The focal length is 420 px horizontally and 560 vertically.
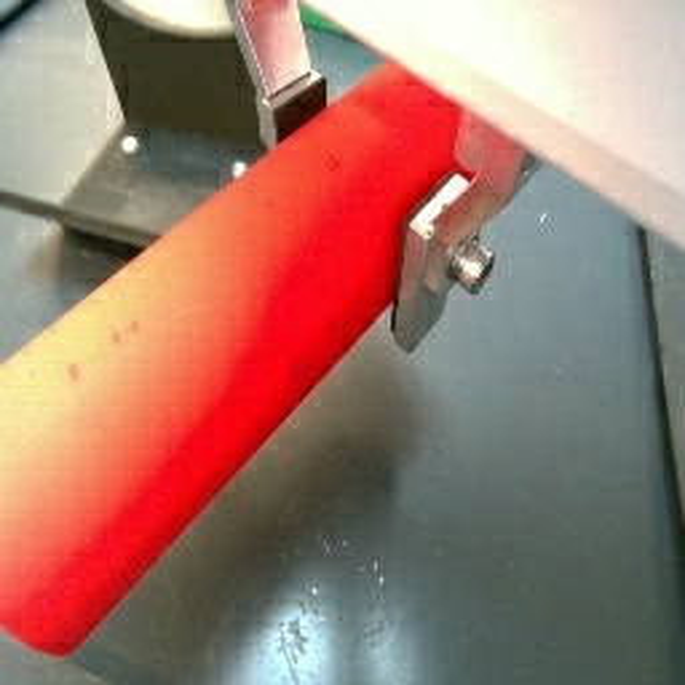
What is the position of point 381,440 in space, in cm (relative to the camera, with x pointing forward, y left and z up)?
(18.4, -2.0, -3.2)

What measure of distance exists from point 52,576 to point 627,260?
0.27 metres

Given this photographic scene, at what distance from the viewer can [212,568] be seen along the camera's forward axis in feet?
0.53

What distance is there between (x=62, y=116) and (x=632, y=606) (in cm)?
39.1

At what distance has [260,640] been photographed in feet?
0.49

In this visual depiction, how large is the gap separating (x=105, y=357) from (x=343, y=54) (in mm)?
296

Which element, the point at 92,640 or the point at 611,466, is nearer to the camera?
the point at 92,640

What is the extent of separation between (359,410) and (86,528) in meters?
0.12

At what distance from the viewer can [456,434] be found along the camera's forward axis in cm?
18.4

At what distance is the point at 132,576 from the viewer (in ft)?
0.33

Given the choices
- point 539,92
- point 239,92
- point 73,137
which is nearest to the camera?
point 539,92

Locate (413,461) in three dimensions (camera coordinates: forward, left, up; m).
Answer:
(0.179, -0.034, -0.038)

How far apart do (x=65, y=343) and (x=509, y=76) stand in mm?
103

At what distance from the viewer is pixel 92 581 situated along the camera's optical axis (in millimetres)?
95

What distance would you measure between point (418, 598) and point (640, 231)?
0.674 feet

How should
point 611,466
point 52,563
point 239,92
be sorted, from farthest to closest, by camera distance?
point 239,92, point 611,466, point 52,563

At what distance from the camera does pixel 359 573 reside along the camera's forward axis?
159mm

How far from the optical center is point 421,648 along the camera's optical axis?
0.15 metres

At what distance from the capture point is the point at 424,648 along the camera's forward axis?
14.8 centimetres

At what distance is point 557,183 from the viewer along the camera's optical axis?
25.8 centimetres

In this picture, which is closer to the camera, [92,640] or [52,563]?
[52,563]

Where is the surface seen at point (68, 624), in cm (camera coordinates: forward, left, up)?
(9.4, 6.1, -4.8)

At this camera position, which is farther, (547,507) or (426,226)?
(547,507)
